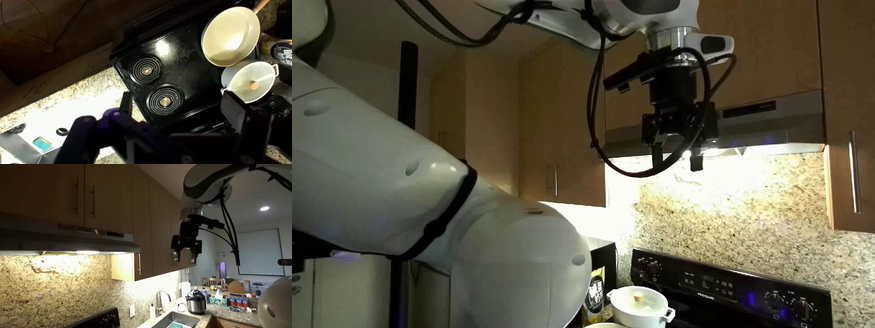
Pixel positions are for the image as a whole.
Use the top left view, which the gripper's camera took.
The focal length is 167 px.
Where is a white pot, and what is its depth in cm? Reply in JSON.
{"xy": [226, 74], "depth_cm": 89.6}
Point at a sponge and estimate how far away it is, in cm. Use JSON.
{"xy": [42, 143], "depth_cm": 125.6}
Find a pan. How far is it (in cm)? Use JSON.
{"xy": [228, 29], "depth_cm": 83.6}
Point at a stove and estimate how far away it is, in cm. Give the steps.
Pixel: (193, 75)
Endpoints: (178, 22), (224, 125)
Apparent span = sqrt((224 - 178)**2 + (125 - 22)**2) = 113 px
Actual span ~ 60.5 cm
Depth = focal length * actual span / apparent span = 167 * 60.5 / 113 = 89.4 cm
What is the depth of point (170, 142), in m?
0.08
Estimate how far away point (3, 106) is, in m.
1.23
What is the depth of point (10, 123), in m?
1.03
